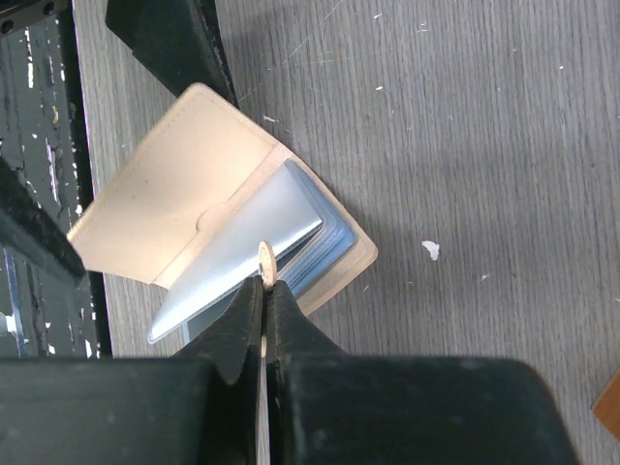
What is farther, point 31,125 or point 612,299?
point 31,125

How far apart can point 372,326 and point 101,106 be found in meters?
0.200

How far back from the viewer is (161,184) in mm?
179

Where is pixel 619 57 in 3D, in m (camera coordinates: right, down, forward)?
(0.131, -0.074, 0.190)

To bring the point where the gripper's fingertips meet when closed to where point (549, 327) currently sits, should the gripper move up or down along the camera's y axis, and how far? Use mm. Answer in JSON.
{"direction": "down", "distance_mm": 24}

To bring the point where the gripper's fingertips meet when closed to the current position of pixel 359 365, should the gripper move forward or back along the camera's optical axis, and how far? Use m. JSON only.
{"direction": "back", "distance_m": 0.114}

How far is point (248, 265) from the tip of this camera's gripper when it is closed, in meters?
0.023

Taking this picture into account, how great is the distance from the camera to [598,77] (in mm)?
192

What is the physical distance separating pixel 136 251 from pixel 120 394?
180 mm

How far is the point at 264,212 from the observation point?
192mm

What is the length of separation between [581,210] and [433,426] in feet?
0.661

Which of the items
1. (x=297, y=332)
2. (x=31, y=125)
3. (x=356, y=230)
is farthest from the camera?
(x=31, y=125)

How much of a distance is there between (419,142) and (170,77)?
12.0 cm

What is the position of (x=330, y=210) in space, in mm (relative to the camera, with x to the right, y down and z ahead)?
(8, -9, 172)

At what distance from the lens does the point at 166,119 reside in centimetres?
16.0

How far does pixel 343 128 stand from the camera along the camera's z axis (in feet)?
0.702

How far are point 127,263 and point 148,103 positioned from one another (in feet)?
0.315

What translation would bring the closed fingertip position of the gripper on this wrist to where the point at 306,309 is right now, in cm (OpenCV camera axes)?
(1.5, 1.1, 1.8)

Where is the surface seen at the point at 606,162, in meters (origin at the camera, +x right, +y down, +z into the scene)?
(0.129, -0.031, 0.194)

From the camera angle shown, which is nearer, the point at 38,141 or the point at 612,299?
the point at 612,299

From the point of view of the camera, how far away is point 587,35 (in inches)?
7.55

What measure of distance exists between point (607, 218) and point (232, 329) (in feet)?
0.596

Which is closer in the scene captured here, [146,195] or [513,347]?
[146,195]

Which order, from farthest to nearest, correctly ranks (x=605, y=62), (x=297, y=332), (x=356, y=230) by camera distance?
(x=605, y=62), (x=356, y=230), (x=297, y=332)

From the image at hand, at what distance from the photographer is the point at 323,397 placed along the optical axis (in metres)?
0.032

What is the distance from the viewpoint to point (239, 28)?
0.723 feet

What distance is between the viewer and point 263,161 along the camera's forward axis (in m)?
0.208
